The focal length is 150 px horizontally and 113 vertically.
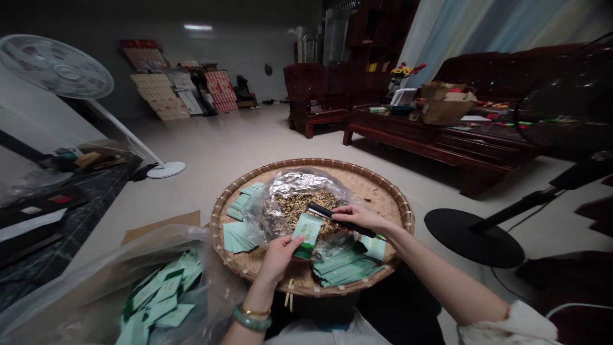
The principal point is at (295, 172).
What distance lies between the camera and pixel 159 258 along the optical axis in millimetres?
615

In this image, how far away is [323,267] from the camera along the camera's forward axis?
0.35 metres

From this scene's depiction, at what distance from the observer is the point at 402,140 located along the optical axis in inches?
51.11

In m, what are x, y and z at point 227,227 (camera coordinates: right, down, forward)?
(-0.240, 0.257, 0.524)

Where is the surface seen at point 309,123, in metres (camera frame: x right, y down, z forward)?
(0.173, -0.850, 1.965)

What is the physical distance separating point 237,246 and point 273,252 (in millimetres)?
218

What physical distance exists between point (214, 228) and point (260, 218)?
18.5 cm

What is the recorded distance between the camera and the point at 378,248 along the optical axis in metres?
0.42

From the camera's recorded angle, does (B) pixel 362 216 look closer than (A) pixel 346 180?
Yes

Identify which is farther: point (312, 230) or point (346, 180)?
point (346, 180)

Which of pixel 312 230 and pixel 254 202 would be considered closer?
pixel 312 230

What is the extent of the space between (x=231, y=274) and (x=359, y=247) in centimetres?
36.4

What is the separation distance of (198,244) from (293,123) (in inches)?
95.57

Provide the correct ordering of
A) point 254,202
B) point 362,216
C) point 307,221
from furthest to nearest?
1. point 254,202
2. point 307,221
3. point 362,216

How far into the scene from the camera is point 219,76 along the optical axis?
381.0 centimetres

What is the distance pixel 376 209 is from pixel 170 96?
5.18 metres

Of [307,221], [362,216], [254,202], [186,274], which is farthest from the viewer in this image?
[186,274]

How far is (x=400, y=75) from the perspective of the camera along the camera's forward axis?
2331 millimetres

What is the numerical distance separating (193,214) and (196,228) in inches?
8.64

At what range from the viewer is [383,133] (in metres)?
1.42

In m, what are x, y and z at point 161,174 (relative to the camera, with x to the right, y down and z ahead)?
(-1.477, 0.031, 1.639)

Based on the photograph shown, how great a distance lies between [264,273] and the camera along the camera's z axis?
0.918 ft

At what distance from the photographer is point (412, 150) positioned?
1.30m
